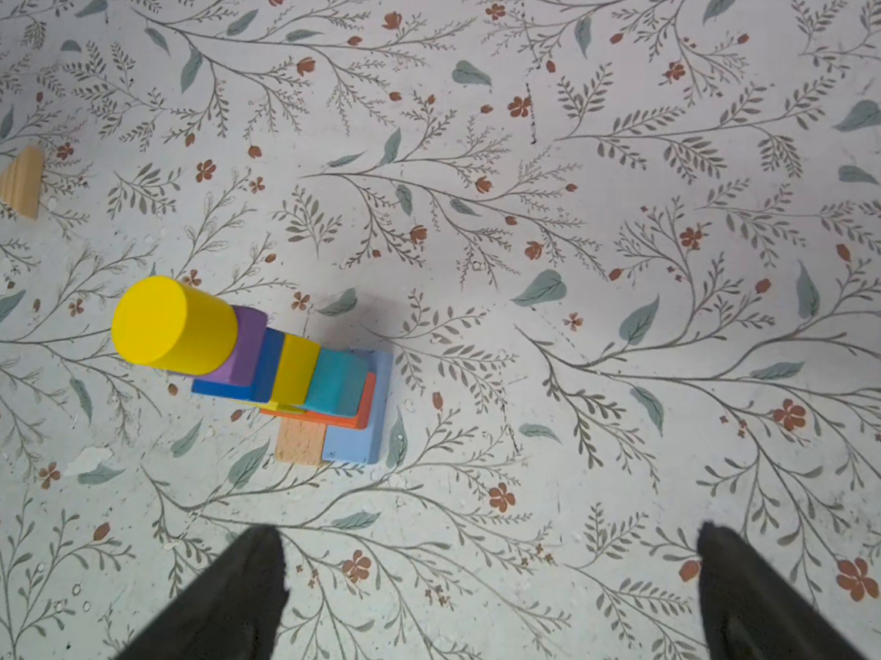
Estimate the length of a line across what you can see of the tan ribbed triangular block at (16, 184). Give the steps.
Physical size ≈ 4.4 cm
Edge pixels: (13, 209), (21, 151)
Size in pixels = sqrt((21 - 13)^2 + (209 - 151)^2) = 59 px
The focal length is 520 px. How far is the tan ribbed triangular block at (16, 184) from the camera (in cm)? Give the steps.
Depth = focal length * physical size / size in pixels = 520 * 4.4 / 59 = 38.8 cm
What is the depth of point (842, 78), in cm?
33.5
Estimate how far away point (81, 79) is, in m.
0.428
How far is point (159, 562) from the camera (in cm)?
30.4
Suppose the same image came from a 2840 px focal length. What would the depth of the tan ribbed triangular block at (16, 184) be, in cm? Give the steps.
Depth = focal length * physical size / size in pixels = 2840 * 4.4 / 59 = 211.8 cm
